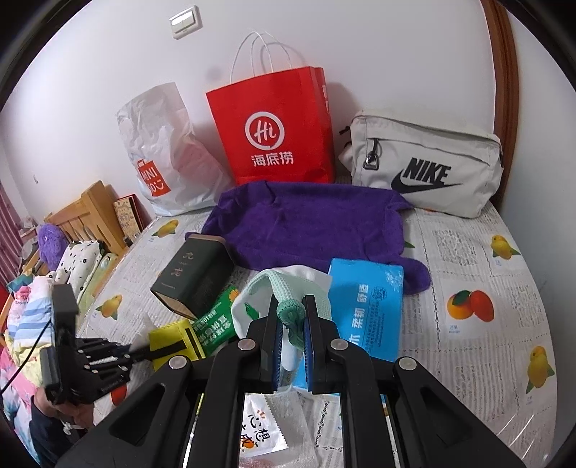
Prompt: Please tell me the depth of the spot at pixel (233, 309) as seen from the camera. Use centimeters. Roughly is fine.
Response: 15 cm.

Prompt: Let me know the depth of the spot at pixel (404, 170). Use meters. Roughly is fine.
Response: 0.35 m.

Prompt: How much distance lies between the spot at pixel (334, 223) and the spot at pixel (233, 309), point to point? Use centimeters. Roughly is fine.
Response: 28 cm.

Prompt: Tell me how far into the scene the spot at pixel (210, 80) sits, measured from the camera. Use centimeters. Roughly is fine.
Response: 43 cm.

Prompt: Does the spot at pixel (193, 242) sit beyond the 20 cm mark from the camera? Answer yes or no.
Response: Yes.

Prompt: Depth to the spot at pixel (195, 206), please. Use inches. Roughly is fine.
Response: 19 in.

